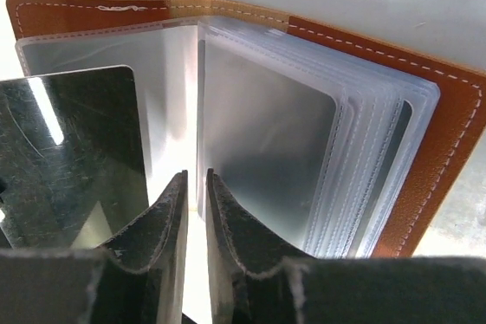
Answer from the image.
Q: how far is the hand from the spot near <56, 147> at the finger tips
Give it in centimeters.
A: 5.5 centimeters
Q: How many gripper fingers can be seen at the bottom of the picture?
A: Two fingers.
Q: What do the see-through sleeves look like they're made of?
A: They seem to be made of clear plastic.
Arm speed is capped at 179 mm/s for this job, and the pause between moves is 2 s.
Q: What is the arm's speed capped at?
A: The arm's speed is capped at 179 mm/s.
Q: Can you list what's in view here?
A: There is an open brown stitched holder with clear sleeves, a dark glossy flat panel at the left, a pale surface and two black gripper fingers.
